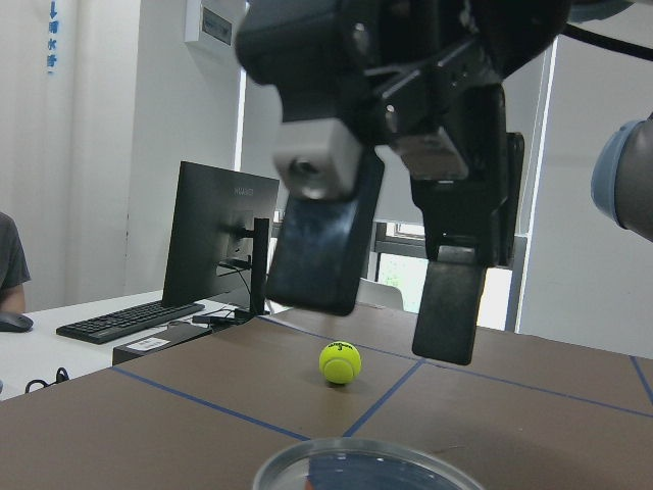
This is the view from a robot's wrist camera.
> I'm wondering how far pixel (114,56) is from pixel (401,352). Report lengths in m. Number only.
2.05
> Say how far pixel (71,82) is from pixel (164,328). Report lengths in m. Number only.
1.65
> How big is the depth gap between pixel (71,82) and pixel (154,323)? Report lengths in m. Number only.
1.01
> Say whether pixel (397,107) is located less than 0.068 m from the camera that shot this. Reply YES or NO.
NO.
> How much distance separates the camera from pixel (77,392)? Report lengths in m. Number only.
0.65
